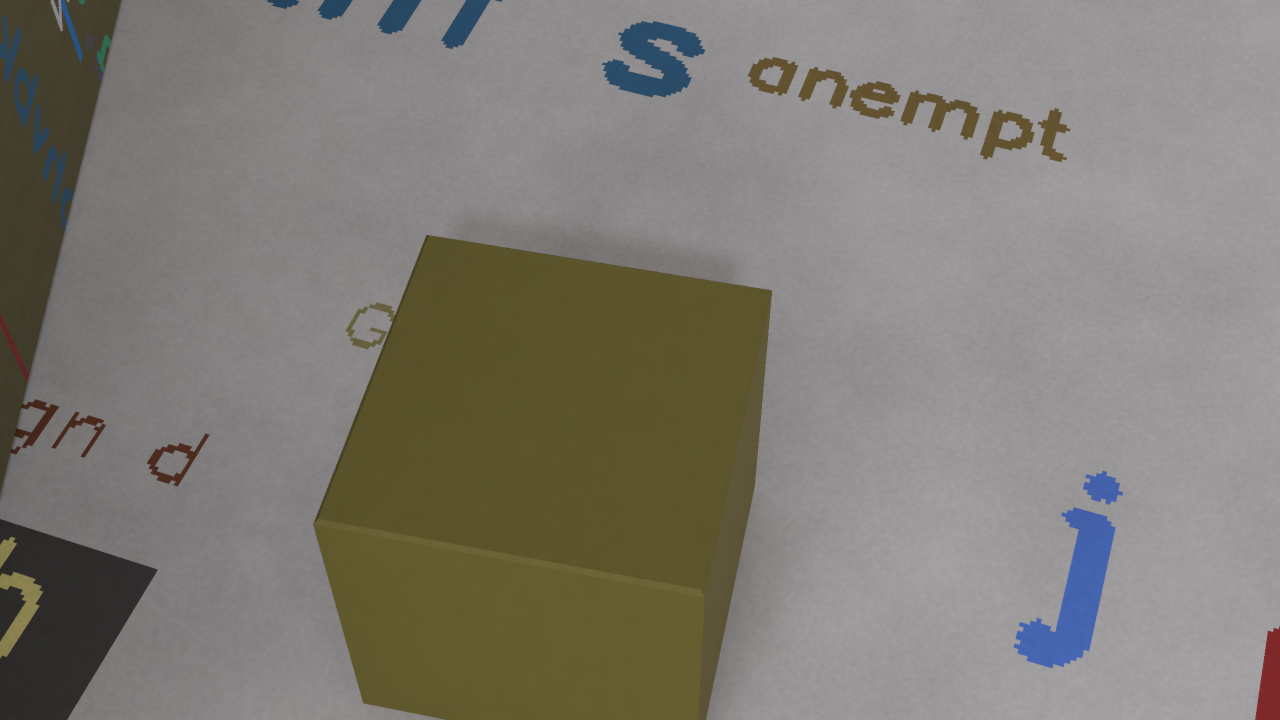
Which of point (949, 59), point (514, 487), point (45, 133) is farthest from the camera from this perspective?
point (949, 59)

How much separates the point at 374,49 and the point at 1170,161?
13.7 centimetres

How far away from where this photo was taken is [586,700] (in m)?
0.210

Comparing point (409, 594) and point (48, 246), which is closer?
point (409, 594)

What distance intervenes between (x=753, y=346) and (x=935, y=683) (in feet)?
0.180

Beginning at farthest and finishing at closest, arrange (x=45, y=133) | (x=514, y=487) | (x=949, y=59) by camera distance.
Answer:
(x=949, y=59) > (x=45, y=133) > (x=514, y=487)

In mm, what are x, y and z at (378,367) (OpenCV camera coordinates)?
(-31, 1, 203)

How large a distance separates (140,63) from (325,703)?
130 mm

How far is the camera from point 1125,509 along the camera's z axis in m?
0.243

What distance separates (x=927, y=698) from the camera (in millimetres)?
225

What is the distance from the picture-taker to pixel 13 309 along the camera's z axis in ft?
0.823

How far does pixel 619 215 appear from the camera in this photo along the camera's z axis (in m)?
0.278

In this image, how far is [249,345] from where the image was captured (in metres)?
0.261

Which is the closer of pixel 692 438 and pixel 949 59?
pixel 692 438

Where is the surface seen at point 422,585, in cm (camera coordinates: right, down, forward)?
(-2.5, 2.6, 19.6)

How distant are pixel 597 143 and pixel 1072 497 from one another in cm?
9.8

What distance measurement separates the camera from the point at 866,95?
295 millimetres

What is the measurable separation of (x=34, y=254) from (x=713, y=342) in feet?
0.377

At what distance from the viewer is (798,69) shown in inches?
11.76

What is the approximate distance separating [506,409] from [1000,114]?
12.9cm

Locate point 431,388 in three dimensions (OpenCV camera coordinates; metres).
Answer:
(-0.024, 0.003, 0.201)

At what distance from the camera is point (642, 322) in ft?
0.680

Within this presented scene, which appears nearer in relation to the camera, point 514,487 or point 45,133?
point 514,487
